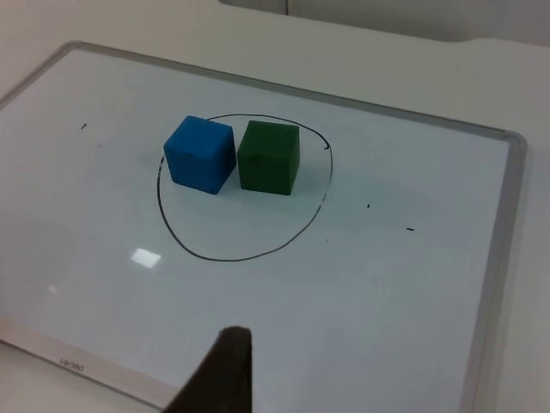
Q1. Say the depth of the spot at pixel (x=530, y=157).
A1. about 54.2 centimeters

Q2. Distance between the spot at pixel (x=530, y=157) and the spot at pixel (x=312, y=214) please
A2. about 23.9 centimeters

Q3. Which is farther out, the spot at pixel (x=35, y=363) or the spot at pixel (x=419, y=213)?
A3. the spot at pixel (x=419, y=213)

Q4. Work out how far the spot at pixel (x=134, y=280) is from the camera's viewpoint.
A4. about 45.0 centimeters

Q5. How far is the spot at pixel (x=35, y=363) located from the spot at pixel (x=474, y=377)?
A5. about 33.0 centimeters

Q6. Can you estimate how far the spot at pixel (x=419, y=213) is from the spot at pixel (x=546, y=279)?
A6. about 11.7 centimeters

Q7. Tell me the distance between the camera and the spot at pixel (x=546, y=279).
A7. about 44.2 centimeters

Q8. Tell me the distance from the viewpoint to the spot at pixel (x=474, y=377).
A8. about 38.5 centimeters

